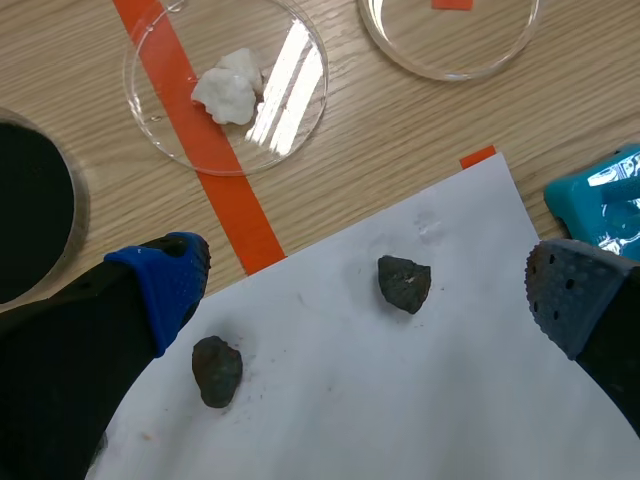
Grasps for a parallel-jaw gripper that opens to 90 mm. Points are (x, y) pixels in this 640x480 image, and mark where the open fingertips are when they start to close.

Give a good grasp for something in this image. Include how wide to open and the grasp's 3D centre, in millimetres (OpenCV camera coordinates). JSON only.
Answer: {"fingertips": [[175, 373], [267, 363]], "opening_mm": 41, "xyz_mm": [-45, 54, 174]}

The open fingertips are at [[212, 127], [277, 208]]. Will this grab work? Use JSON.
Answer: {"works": false, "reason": "finger_hits_object"}

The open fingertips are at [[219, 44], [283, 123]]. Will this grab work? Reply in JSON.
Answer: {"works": true}

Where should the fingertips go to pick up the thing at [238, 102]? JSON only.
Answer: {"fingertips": [[174, 136], [292, 53]]}

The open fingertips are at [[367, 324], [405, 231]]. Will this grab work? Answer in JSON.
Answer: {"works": true}

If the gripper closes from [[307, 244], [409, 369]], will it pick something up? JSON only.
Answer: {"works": false, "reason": "misses"}

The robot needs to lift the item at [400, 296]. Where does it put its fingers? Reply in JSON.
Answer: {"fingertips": [[388, 333], [405, 234]]}

